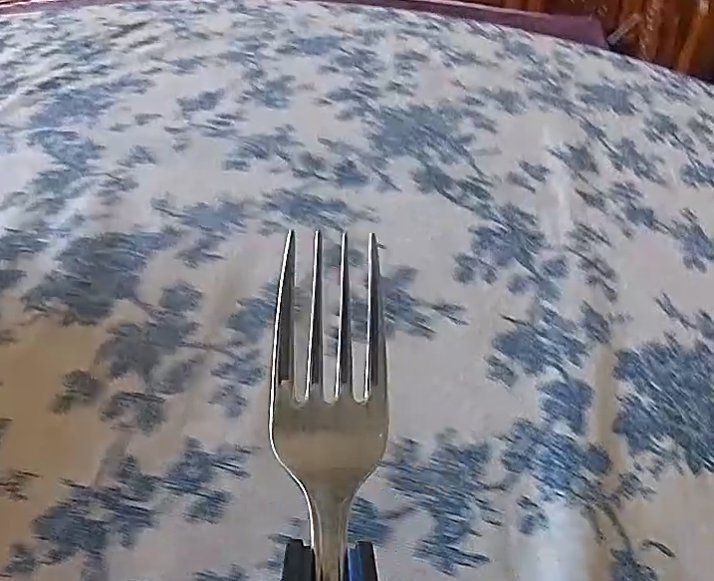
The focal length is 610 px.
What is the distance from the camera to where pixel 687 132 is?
0.407 m

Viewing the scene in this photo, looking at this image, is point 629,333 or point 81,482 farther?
point 629,333

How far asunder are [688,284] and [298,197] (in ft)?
0.608

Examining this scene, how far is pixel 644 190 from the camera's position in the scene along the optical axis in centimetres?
32.1

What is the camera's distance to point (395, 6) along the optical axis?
1012 millimetres

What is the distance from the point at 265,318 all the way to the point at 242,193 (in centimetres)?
8.8

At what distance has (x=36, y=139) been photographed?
342mm

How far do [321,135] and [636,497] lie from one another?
0.813 feet

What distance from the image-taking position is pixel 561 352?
0.215 meters

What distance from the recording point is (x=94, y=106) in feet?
1.243

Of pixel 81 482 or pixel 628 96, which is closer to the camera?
pixel 81 482

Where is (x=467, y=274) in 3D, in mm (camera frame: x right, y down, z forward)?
(44, -7, 246)

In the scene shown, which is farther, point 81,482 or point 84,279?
point 84,279

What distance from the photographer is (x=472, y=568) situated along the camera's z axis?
0.490 ft

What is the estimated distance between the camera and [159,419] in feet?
0.599

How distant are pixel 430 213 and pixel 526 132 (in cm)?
12.6

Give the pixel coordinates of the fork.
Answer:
(330, 437)

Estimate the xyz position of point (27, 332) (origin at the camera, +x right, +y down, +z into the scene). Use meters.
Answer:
(-0.125, 0.012, 0.211)
